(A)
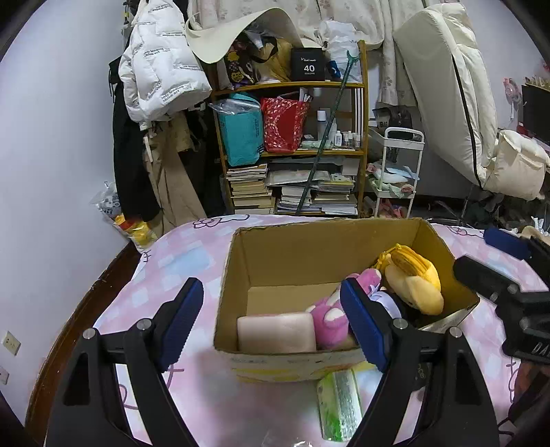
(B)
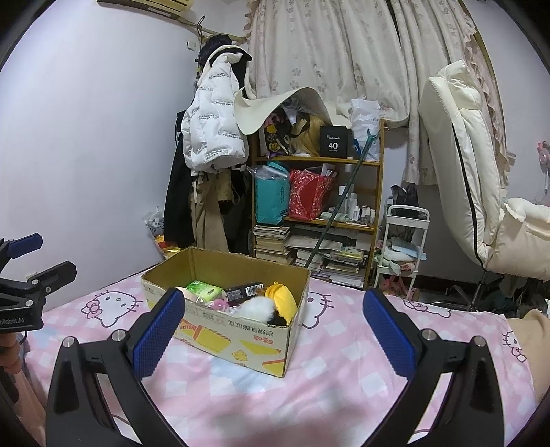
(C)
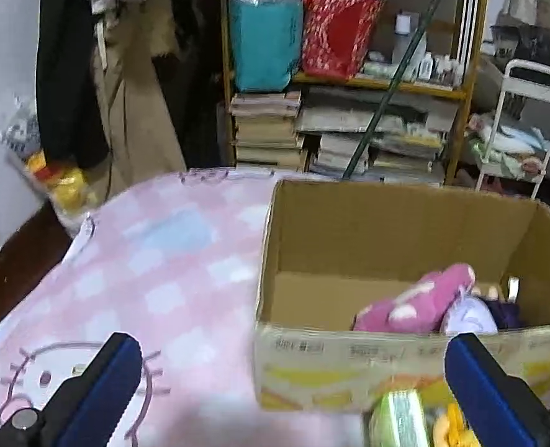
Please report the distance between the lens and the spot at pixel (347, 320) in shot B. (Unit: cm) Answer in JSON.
{"value_cm": 36.6}

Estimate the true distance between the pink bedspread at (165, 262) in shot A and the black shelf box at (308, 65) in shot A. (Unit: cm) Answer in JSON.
{"value_cm": 89.9}

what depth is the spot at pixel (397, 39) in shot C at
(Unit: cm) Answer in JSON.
{"value_cm": 94.4}

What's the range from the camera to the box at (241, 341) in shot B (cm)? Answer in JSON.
{"value_cm": 24.3}

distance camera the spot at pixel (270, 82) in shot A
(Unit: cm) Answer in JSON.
{"value_cm": 80.7}

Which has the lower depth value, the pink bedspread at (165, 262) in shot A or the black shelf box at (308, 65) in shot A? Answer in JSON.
{"value": "pink bedspread"}

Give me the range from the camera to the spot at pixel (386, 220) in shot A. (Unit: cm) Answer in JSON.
{"value_cm": 23.3}

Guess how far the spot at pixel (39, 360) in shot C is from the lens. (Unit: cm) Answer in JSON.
{"value_cm": 29.6}

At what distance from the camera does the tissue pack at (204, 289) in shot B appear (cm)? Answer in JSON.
{"value_cm": 39.0}

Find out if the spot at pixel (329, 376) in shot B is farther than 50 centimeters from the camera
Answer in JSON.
{"value": false}

